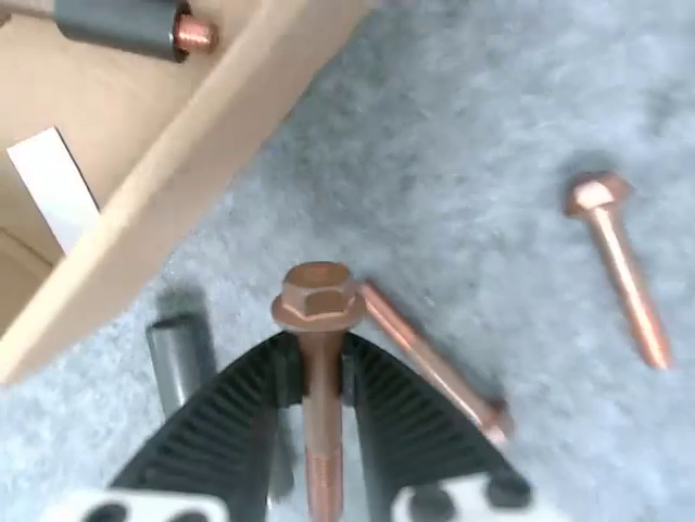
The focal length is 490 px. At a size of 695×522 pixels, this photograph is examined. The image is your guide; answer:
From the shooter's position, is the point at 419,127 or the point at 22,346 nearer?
the point at 22,346

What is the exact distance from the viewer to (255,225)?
16.9 centimetres

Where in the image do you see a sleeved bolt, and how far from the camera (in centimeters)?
(125, 24), 14.0 centimeters

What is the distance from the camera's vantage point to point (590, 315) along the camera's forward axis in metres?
0.17

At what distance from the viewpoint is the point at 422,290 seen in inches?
6.79

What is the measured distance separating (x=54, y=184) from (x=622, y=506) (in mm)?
240

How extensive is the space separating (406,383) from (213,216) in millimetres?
98

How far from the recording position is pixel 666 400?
0.18 m

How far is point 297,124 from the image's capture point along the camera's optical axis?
161 millimetres

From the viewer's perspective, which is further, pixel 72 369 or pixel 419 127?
pixel 72 369

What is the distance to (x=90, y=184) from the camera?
6.53 inches

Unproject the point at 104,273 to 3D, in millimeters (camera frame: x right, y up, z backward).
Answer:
(-57, -3, -115)

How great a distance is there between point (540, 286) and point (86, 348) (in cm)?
16.4

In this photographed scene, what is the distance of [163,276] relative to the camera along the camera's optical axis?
0.569 ft

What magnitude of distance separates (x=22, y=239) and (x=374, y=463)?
0.496 feet

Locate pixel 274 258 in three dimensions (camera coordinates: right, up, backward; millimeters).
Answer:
(-25, 1, -171)

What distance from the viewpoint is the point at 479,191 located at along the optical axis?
0.540 feet

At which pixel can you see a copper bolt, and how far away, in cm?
(317, 315), 10.4 cm

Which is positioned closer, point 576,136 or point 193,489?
point 193,489
